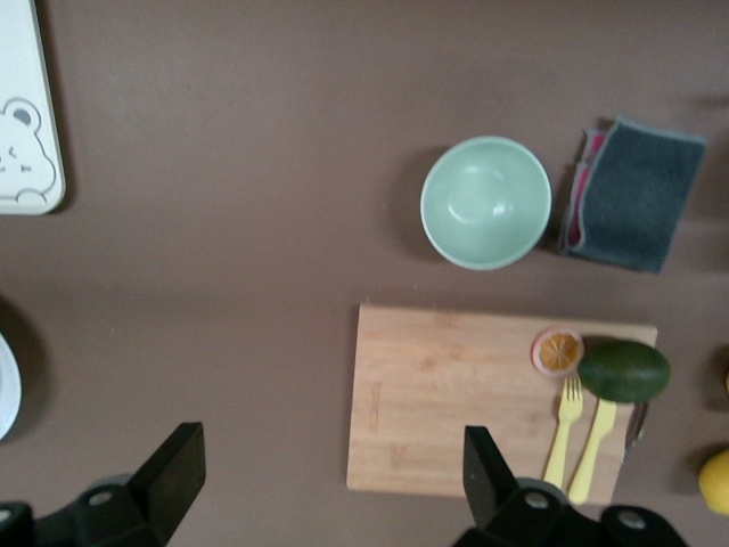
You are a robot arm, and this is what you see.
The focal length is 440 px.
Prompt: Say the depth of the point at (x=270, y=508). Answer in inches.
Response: Close to 22.2 inches.

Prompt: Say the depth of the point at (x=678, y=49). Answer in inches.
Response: Close to 16.6 inches.

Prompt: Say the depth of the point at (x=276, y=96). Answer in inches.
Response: Close to 17.1 inches.

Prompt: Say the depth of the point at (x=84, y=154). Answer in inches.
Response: Close to 17.7 inches.

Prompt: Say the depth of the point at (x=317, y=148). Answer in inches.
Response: Close to 17.6 inches.

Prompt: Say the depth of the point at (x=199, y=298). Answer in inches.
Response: Close to 19.3 inches.

